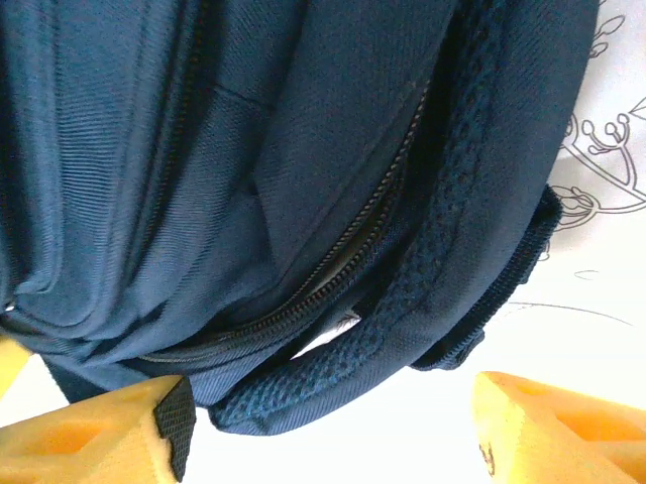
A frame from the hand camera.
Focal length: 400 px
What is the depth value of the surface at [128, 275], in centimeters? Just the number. 10.4
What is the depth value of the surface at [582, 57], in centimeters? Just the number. 7.2
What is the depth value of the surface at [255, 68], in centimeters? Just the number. 7.8
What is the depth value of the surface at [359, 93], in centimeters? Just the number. 7.4
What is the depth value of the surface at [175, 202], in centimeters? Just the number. 9.3
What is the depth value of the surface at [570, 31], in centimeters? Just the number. 7.0
